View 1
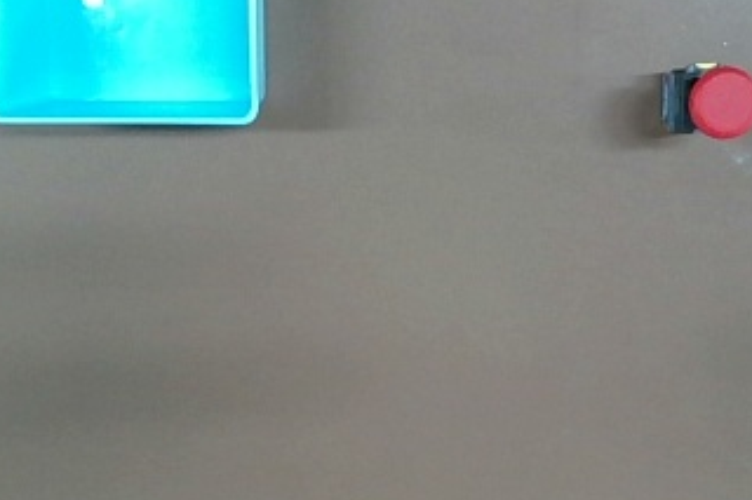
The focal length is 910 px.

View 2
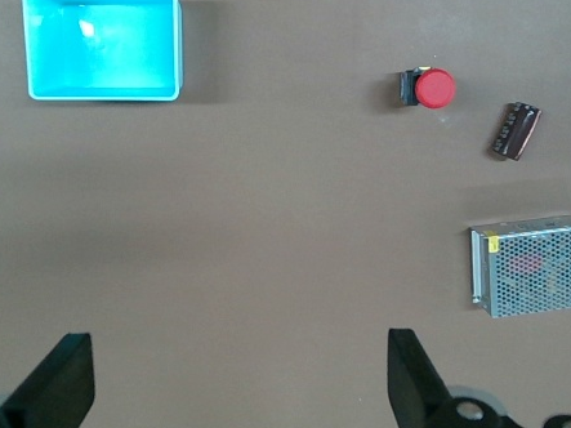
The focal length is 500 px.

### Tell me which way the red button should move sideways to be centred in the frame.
left

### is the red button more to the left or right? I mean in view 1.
right

